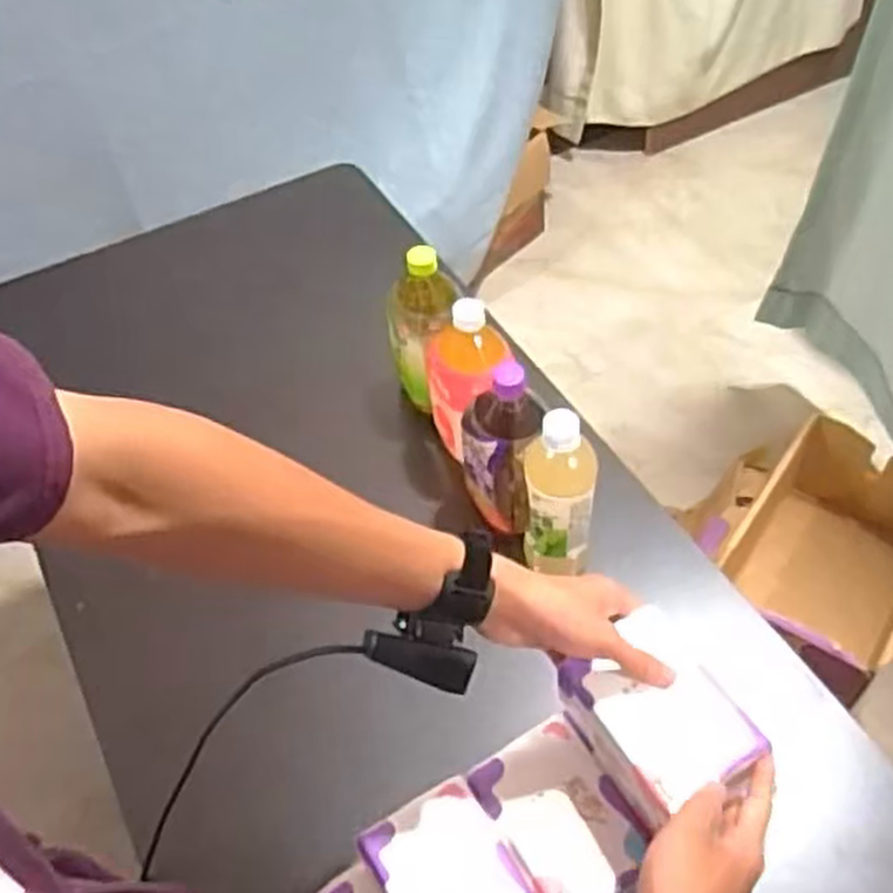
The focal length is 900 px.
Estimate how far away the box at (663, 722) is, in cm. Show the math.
Endpoints: (616, 620), (735, 783)
Physical size ≈ 14.3 cm
Apparent size = √((735 - 616)² + (783 - 620)²) = 202 px
Distance = focal length · physical size / apparent size = 900 · 14.3 / 202 = 63.7 cm
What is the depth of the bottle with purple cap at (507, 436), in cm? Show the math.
Endpoints: (517, 360), (489, 524)
Physical size ≈ 16.3 cm
Apparent size = √((517 - 489)² + (524 - 360)²) = 166 px
Distance = focal length · physical size / apparent size = 900 · 16.3 / 166 = 88.4 cm
